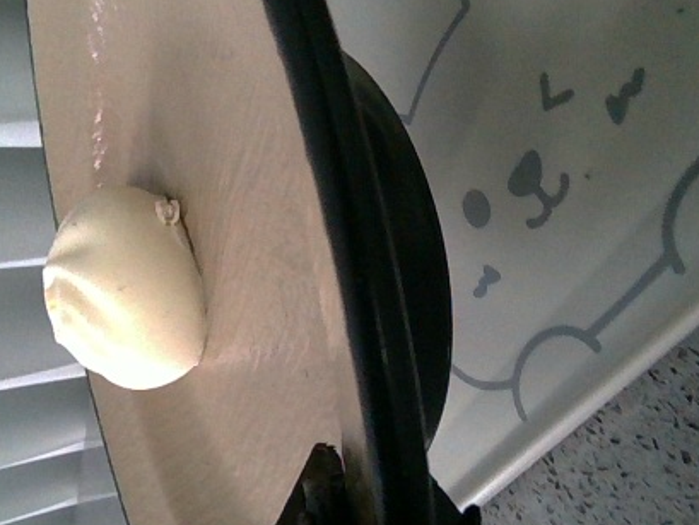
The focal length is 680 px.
estimated 3D distance, the spot at pixel (682,88) to the spot at pixel (657,327)	4 cm
straight-line distance the spot at pixel (675,53) to the spot at pixel (190,433)	15 cm
closer one (the spot at pixel (339,255), the spot at pixel (125,346))	the spot at pixel (339,255)
the spot at pixel (190,433) depth (from camera)	20 cm
